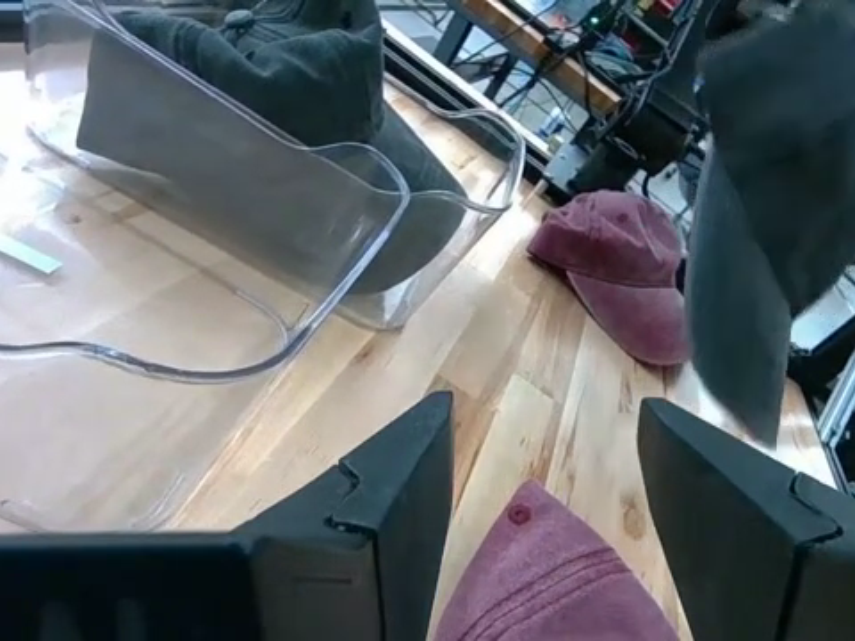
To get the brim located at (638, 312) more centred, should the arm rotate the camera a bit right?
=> yes
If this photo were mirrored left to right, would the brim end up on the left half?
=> yes
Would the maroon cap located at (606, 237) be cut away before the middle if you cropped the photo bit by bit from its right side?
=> yes
